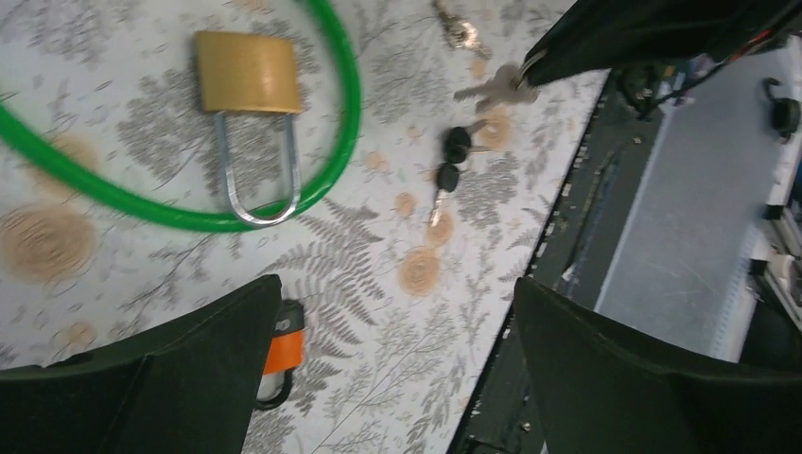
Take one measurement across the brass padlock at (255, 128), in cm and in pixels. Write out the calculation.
True span ~ 11.4 cm
Endpoints: (241, 33), (271, 225)
Span in pixels = sqrt((271 - 241)**2 + (225 - 33)**2) = 194 px
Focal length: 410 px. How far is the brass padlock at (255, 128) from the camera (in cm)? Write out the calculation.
Distance from the camera = focal length * true span / span in pixels = 410 * 11.4 / 194 = 24.1 cm
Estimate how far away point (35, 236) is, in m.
0.207
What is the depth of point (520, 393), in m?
0.411
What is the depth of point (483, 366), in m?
0.385
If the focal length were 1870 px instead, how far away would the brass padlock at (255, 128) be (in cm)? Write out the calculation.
Distance from the camera = focal length * true span / span in pixels = 1870 * 11.4 / 194 = 109.9 cm
